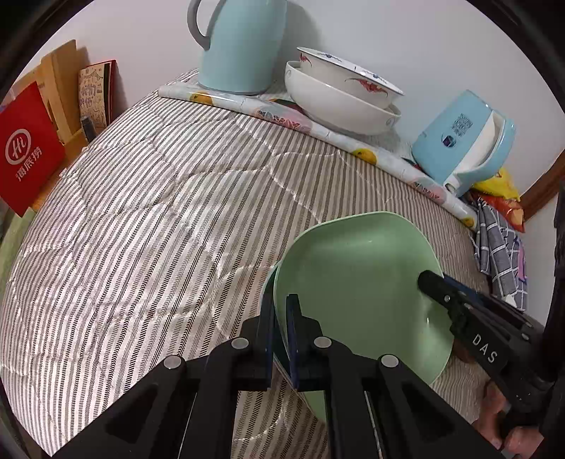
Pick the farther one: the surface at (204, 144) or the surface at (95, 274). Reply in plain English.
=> Of the surface at (204, 144) and the surface at (95, 274), the one with the larger depth is the surface at (204, 144).
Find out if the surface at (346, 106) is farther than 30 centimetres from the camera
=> no
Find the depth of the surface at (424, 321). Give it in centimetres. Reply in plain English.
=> From the viewpoint of this photo, the surface at (424, 321) is 14.8 centimetres away.
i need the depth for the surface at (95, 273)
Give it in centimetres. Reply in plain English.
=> The photo places the surface at (95, 273) at a depth of 13.4 centimetres.
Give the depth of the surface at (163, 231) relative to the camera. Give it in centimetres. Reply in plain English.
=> The estimated depth of the surface at (163, 231) from the camera is 16.6 centimetres.
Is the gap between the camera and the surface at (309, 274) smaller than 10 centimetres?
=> no
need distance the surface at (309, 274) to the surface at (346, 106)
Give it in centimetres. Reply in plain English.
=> The actual distance between the surface at (309, 274) and the surface at (346, 106) is close to 20.8 centimetres.
